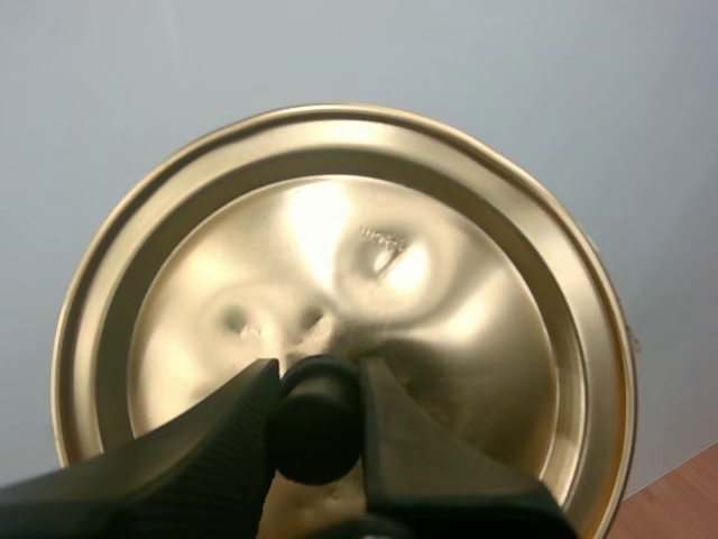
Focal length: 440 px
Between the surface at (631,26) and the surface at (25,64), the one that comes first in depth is the surface at (25,64).
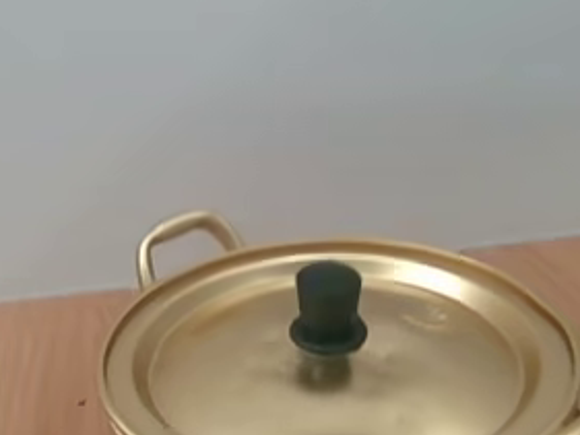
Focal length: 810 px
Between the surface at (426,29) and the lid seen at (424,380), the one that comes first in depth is the lid seen at (424,380).
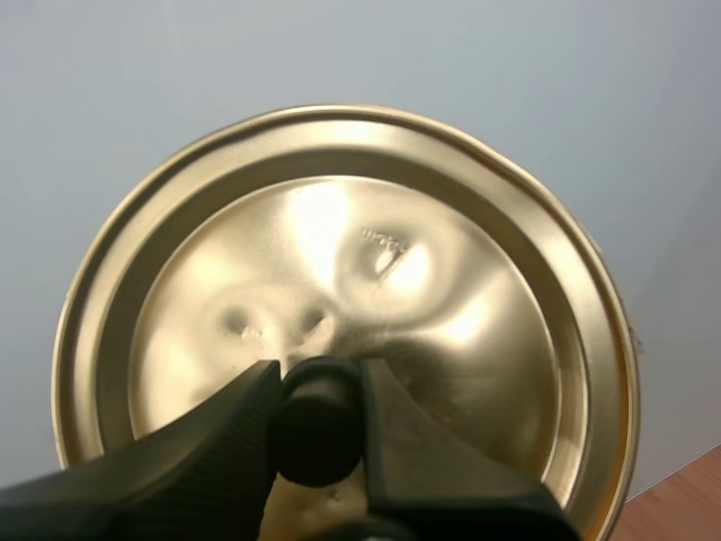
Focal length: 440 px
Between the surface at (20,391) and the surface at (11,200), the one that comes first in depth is the surface at (11,200).
